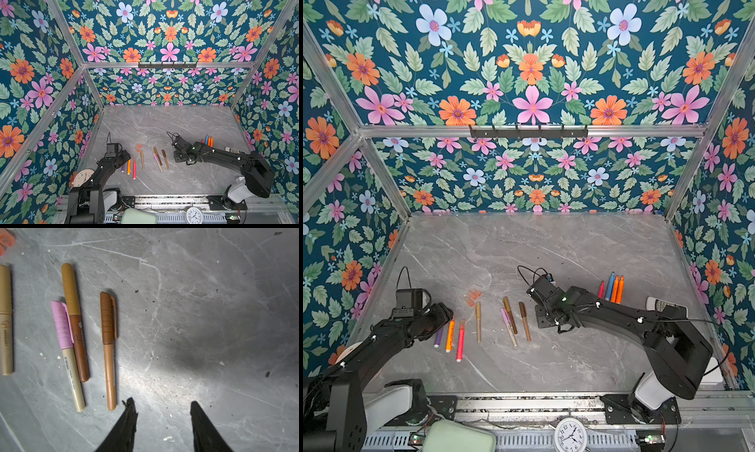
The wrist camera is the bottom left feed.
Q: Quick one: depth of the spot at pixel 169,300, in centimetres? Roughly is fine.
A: 15 cm
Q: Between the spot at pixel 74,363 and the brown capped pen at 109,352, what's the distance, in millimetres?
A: 51 mm
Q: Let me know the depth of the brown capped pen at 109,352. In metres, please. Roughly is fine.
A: 0.16 m
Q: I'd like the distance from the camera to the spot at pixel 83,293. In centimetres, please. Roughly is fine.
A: 17 cm
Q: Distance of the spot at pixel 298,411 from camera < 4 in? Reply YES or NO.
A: NO
